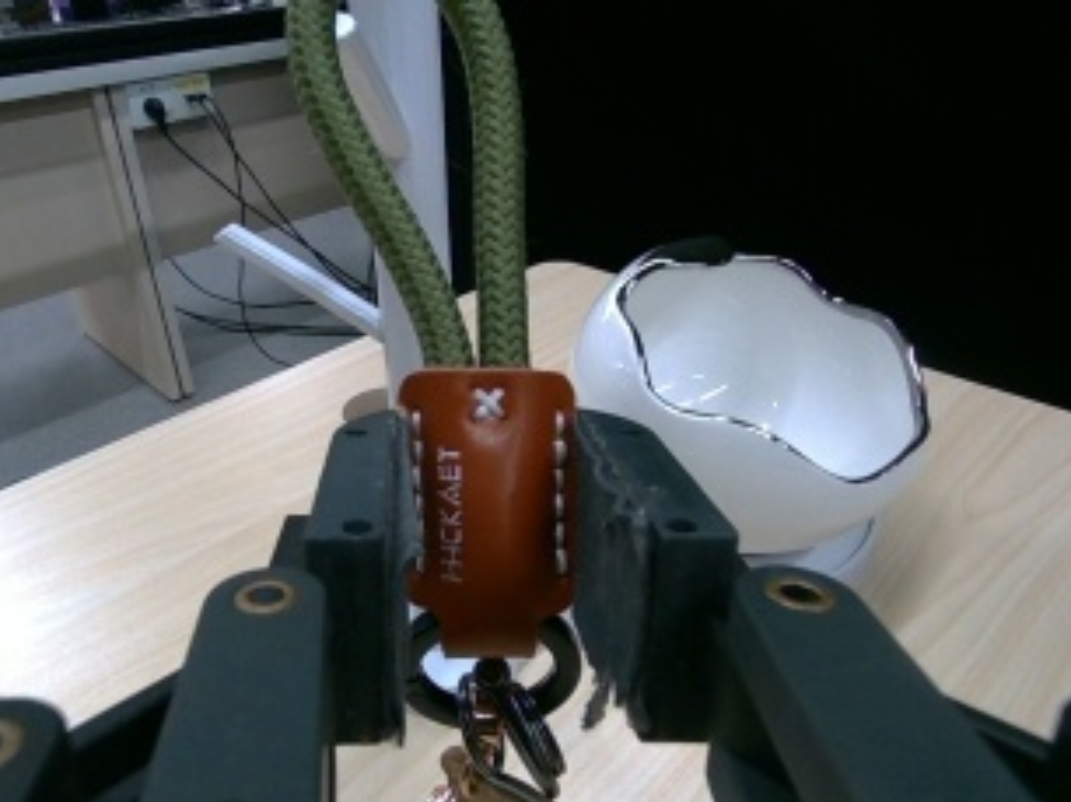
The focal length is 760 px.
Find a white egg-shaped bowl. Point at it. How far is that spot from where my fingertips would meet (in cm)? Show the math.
Where the fingertips would meet: at (495, 471), depth ≈ 11.4 cm
White egg-shaped bowl: at (757, 369), depth ≈ 34.0 cm
Forward = object depth - fingertip depth = 34.0 - 11.4 = 22.6 cm
Right of the fingertips ≈ 13.7 cm
Down from the fingertips ≈ -3.1 cm
Straight-line distance = √(forward² + right² + down²) = √(22.6² + 13.7² + (-3.1)²) = 26.6 cm
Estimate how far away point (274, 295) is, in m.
2.069
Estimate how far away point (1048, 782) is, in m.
0.060
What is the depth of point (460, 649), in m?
0.098
